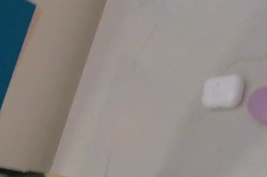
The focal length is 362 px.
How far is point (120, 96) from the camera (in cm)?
67.7
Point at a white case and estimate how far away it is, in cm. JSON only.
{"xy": [223, 92], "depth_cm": 47.1}
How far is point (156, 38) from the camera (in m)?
0.643
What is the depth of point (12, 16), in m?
0.758
